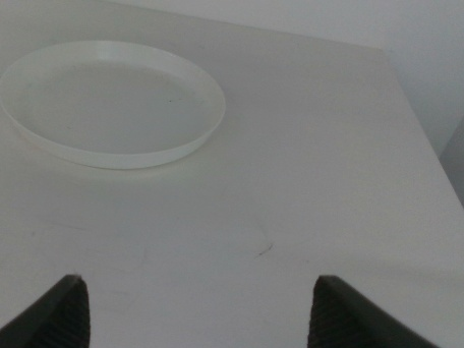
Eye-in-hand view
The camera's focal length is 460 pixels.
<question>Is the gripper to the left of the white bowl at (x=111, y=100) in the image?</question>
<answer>No.</answer>
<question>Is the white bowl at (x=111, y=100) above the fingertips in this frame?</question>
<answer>Yes.</answer>
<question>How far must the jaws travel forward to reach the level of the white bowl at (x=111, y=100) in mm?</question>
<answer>308</answer>
